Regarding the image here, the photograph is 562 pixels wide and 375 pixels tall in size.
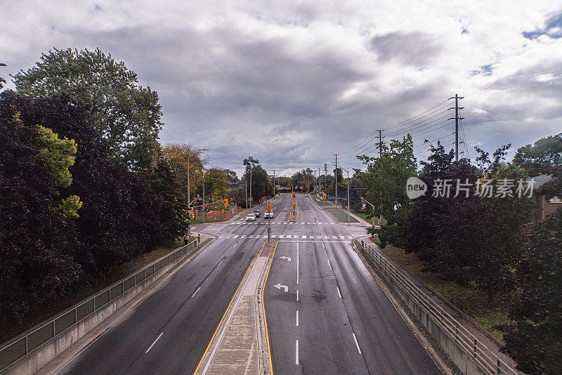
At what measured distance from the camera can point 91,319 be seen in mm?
15945

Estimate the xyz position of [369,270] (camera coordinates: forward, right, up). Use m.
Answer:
(28.09, 8.06, -7.61)

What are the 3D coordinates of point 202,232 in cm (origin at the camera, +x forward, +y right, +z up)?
(5019, -1279, -740)

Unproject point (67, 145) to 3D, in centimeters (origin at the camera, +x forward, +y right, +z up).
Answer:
(1520, -1054, 210)

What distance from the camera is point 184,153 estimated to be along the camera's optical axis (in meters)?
64.9

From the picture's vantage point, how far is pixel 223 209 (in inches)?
2795

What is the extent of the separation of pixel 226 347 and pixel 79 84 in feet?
77.4

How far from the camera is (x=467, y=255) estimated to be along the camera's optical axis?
16.5 m

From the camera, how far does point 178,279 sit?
25.3m

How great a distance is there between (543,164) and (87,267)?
71.2 feet

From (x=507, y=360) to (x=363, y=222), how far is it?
53410 mm

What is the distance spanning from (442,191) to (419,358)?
37.0 ft

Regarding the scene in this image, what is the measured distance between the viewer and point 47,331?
13.0 meters

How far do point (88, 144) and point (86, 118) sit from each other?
212cm

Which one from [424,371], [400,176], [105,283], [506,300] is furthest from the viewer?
[400,176]

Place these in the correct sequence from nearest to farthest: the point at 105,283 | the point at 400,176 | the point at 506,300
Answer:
the point at 506,300
the point at 105,283
the point at 400,176

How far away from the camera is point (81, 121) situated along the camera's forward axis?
58.7 ft

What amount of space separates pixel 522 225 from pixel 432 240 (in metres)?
6.27

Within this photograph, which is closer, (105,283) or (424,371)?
(424,371)

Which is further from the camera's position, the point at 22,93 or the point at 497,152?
the point at 22,93

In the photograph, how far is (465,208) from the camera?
621 inches

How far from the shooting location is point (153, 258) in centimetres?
3011

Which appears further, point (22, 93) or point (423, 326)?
point (22, 93)
